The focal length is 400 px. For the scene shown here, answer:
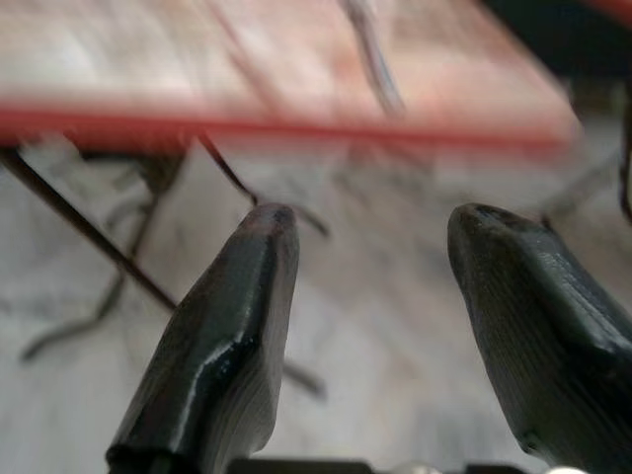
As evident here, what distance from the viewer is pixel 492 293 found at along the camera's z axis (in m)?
0.074

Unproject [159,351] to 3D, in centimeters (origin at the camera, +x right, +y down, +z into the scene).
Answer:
(-2.4, 1.8, 6.1)

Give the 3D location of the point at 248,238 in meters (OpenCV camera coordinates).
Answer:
(-0.013, 0.001, 0.073)

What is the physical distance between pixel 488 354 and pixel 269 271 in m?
0.047

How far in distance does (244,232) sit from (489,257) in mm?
47

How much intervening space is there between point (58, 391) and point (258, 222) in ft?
3.134

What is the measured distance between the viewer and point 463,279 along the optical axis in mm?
91

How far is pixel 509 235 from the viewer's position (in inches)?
2.89

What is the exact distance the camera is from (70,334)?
2.766 feet

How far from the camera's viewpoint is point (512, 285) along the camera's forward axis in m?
0.068

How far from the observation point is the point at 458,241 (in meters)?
0.092

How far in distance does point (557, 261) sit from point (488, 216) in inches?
0.79

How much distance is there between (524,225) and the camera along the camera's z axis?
3.02 inches

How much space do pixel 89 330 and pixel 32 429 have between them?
0.207m

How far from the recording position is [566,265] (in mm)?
65

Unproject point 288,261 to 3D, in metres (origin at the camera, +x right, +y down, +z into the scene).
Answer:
(-0.006, 0.006, 0.082)

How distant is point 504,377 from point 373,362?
0.786m

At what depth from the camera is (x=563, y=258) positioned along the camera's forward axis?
6.6cm
